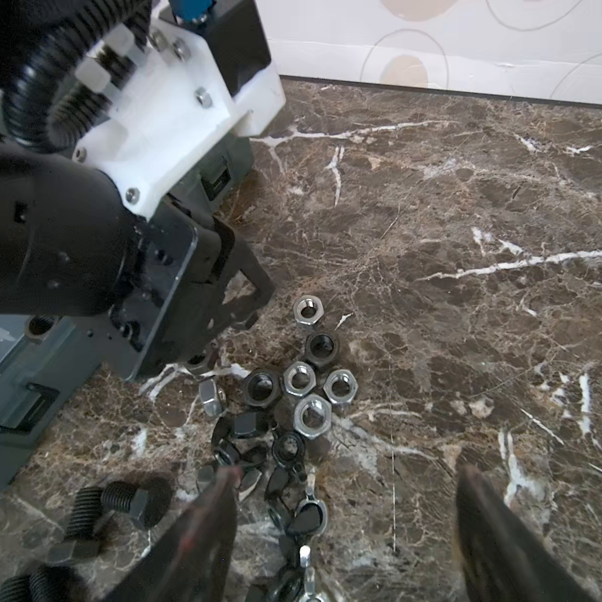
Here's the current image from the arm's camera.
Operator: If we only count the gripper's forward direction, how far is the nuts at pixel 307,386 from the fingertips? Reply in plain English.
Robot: Along the gripper's pointing direction, the nuts at pixel 307,386 lies ahead of the fingertips by 0.113 meters.
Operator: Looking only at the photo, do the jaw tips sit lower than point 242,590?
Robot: No.
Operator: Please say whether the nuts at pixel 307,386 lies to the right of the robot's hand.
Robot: No.
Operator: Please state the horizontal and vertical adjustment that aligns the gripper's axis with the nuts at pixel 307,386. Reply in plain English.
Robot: The in-plane displacement from the gripper axis to the nuts at pixel 307,386 amounts to 0.026 meters left and 0.060 meters down.
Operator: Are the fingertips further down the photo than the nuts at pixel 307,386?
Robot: Yes.
